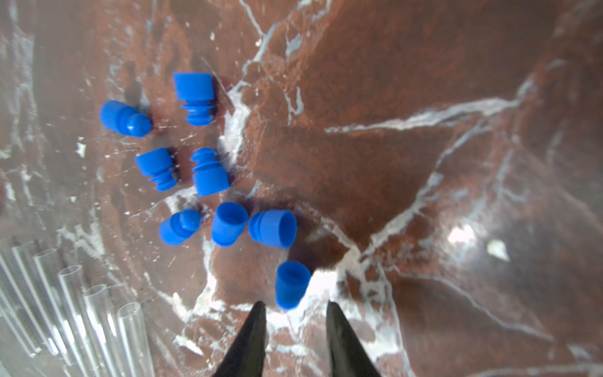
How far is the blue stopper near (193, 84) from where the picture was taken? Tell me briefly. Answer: The blue stopper near (193, 84) lies at roughly 8.9 cm from the camera.
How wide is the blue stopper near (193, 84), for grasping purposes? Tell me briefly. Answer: The estimated width of the blue stopper near (193, 84) is 1.3 cm.
